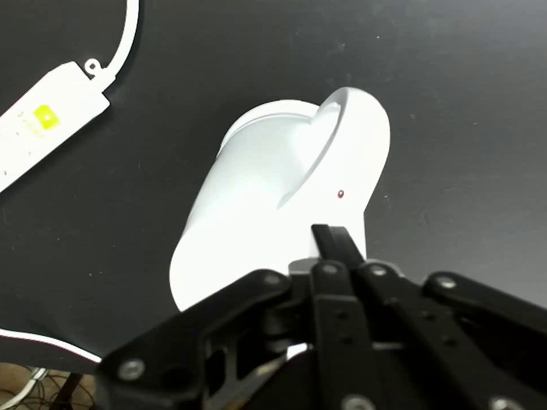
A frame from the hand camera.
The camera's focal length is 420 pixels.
Question: Calculate the distance from the point at (534, 60) to the point at (470, 237). Report lengths in m. Round it.
Answer: Looks like 0.17 metres.

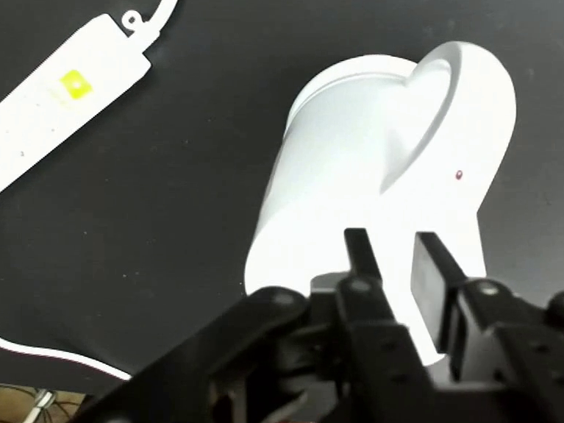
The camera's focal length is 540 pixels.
Question: Calculate the distance from the point at (200, 53) to the point at (526, 178). Report lengths in m. Round it.
Answer: Looks like 0.27 metres.

